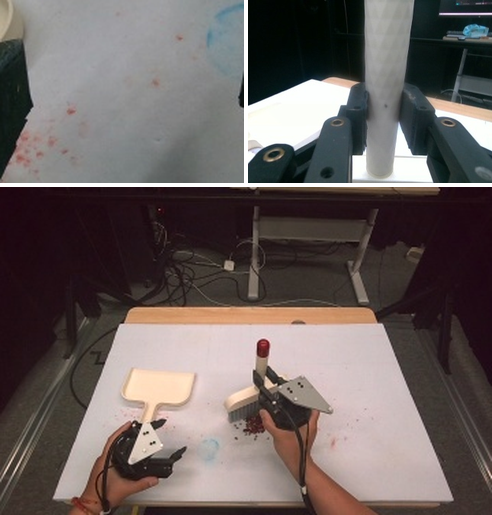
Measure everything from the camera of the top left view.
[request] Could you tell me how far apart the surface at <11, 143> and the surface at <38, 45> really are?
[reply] 10.6cm.
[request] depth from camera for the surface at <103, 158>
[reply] 14.8cm.
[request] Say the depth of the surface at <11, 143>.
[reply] 9.6cm.
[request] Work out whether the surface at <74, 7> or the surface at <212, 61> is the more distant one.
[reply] The surface at <74, 7>.
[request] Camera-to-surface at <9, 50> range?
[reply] 10.1cm.
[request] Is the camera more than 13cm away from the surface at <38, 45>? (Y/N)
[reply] Y.
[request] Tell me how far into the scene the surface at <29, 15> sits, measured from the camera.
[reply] 20.6cm.
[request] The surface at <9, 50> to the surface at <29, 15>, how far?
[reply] 11.4cm.
